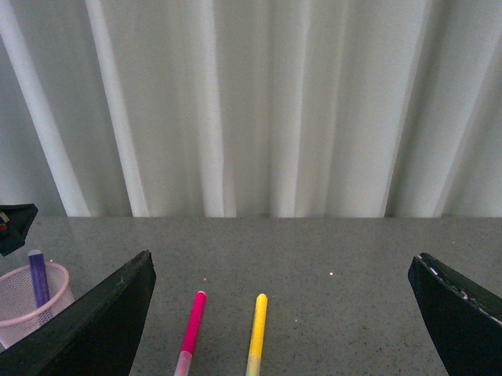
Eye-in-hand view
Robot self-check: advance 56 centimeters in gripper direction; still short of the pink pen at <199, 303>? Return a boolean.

False

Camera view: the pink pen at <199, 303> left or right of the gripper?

Looks like left.

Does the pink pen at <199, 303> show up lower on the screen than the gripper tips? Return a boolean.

True.

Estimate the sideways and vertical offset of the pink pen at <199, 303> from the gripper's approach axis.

Go 8.1 centimeters left and 28.6 centimeters down.

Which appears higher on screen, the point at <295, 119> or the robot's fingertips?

The point at <295, 119> is higher in the photo.

